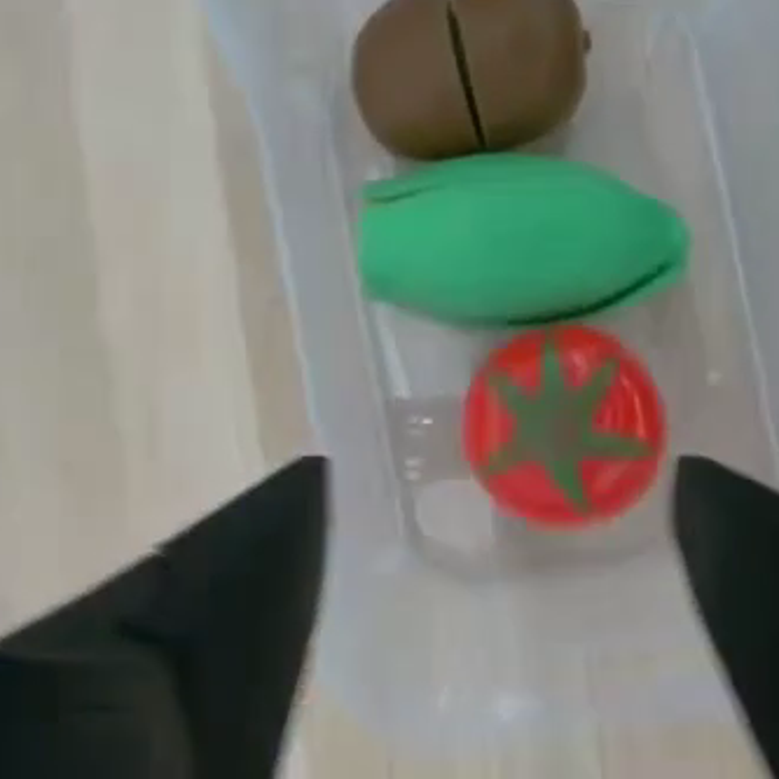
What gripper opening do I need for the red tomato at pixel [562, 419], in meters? 0.052
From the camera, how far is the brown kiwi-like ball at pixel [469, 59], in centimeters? 19.4
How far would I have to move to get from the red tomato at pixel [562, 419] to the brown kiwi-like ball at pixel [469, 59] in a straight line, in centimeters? 9.6
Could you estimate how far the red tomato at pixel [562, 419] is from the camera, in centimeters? 19.7
